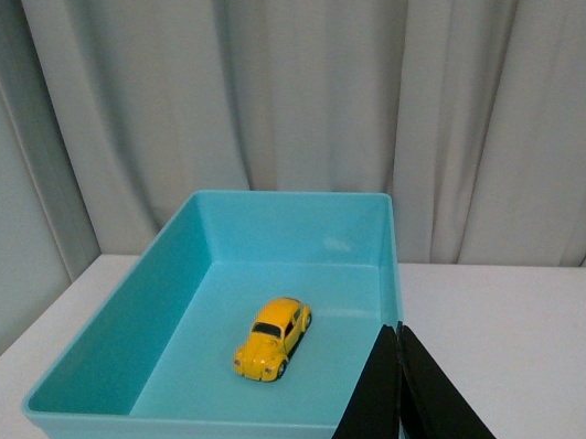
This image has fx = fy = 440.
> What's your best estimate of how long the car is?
8.9 cm.
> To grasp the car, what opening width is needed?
4.7 cm.
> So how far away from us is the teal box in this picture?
38.5 cm.
